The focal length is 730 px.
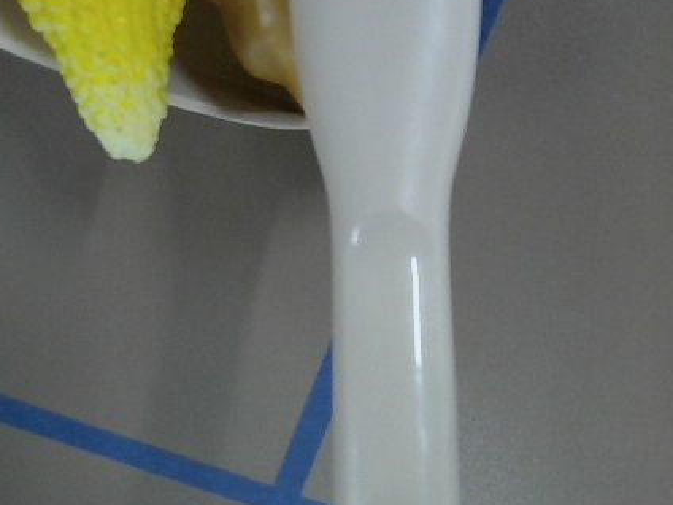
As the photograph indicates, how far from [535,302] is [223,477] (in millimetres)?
125

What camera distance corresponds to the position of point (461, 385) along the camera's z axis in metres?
0.253

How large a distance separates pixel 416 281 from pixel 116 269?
5.63 inches

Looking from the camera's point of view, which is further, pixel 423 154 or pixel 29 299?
pixel 29 299

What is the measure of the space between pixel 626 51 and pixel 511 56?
34mm

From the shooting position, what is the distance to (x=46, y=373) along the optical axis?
25.6 cm

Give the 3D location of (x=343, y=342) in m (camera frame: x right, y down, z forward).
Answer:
(0.001, 0.016, 0.134)

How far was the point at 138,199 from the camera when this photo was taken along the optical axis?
9.32 inches

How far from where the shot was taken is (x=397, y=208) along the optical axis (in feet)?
0.425

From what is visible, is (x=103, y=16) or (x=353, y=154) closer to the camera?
(x=353, y=154)

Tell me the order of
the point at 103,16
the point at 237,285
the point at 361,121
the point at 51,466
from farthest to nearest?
the point at 51,466 → the point at 237,285 → the point at 103,16 → the point at 361,121

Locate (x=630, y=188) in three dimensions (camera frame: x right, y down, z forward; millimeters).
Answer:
(93, -20, 231)

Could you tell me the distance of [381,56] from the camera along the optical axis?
127 mm

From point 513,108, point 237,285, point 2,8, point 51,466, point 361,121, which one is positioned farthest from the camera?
point 51,466

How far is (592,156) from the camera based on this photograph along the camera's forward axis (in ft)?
0.749

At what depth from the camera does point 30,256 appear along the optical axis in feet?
0.799

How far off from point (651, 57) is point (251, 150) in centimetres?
12.6

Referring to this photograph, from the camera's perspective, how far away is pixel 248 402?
0.257m

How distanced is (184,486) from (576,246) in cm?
15.9

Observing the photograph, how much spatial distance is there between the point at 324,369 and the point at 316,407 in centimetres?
1.4

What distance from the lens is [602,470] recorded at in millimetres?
261

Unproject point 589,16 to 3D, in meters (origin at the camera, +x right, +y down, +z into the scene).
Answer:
(0.076, -0.070, 0.216)

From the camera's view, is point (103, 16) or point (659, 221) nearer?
point (103, 16)
